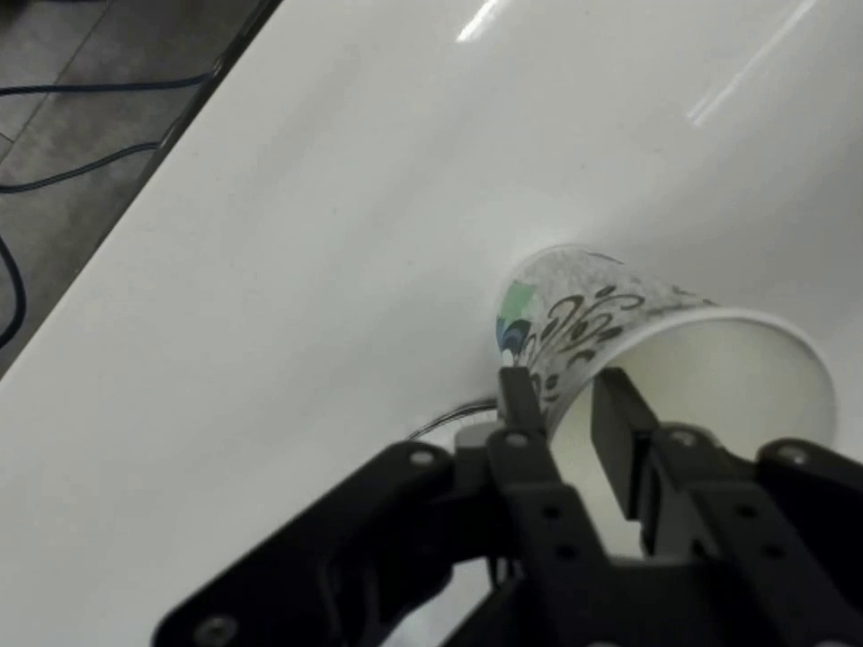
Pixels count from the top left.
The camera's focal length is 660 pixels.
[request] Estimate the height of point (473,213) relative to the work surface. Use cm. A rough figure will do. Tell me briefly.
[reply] Measured up from the work surface, point (473,213) is at 0 cm.
